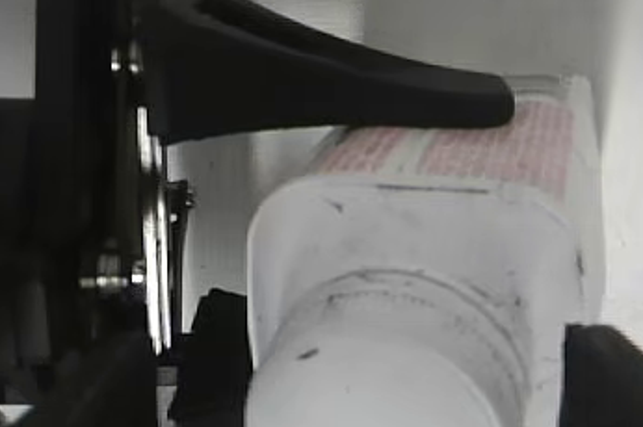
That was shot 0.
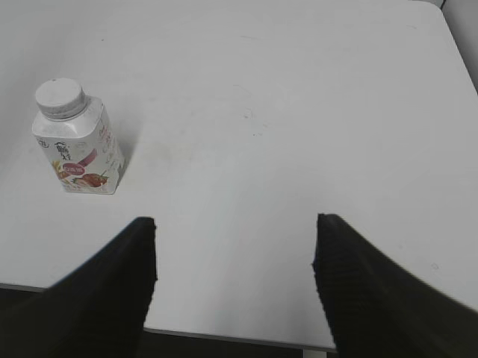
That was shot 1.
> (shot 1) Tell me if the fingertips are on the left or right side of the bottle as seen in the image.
Right.
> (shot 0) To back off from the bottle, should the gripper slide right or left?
Left.
